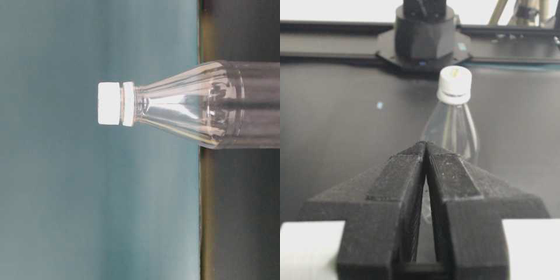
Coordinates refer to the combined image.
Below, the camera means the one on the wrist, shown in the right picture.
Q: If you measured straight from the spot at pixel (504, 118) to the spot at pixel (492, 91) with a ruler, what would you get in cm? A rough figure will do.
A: 9
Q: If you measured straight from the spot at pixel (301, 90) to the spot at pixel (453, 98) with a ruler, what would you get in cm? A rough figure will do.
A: 42
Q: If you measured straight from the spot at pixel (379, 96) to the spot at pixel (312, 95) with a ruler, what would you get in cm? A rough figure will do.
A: 12
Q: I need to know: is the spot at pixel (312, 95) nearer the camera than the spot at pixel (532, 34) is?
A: Yes
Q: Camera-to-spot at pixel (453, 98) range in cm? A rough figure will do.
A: 34
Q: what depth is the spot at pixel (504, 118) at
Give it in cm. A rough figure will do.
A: 60
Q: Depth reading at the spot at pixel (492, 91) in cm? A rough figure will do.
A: 67
